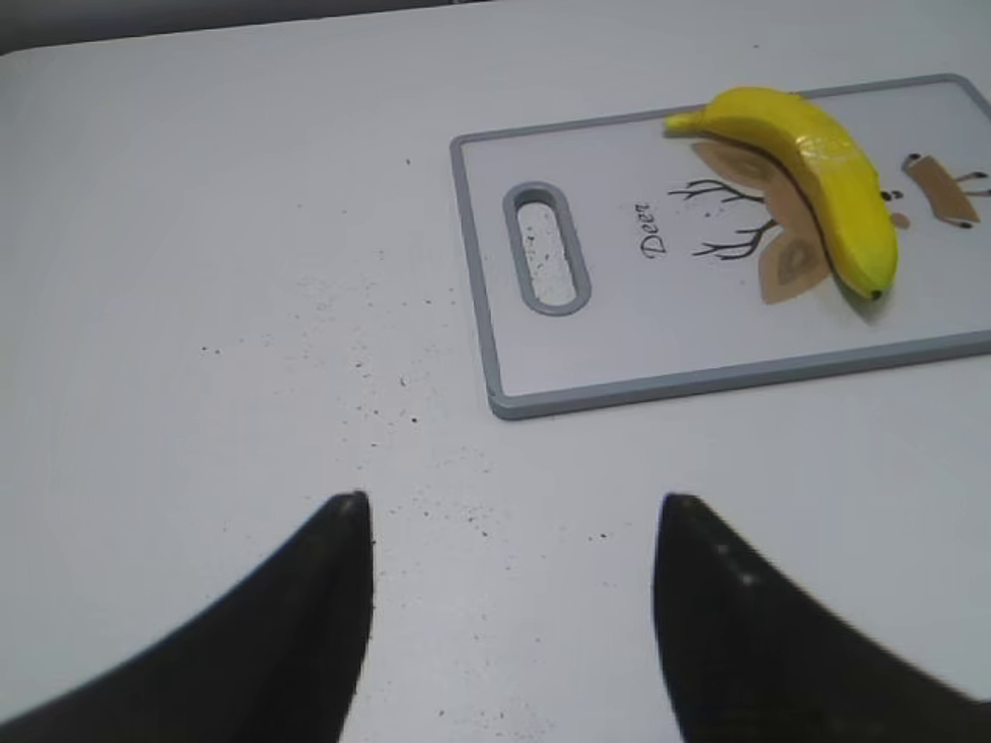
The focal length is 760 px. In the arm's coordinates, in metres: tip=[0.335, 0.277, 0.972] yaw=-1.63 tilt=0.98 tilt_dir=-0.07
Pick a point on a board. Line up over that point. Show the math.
Board: pixel (682, 349)
Where the gripper would land: below the image
Error right in the image ≈ 0.096 m
Error up in the image ≈ 0.192 m
Image right, in the arm's axes = (cos(yaw), sin(yaw)) = (cos(-1.63), sin(-1.63)) = (-0.059, -0.998)
Image up, in the arm's axes = (-sin(yaw), cos(yaw)) = (0.998, -0.059)
Move = error right × image right + error up × image up = 0.096 × (-0.059, -0.998) + 0.192 × (0.998, -0.059) = (0.186, -0.107) m
Target = tip + move = (0.335, 0.277) + (0.186, -0.107) = (0.521, 0.170) m
Distance to move = √(0.186² + (-0.107)²) = 0.215 m
Lined up before moving (within 0.02 m)? 0.215 ≥ 0.02, so no
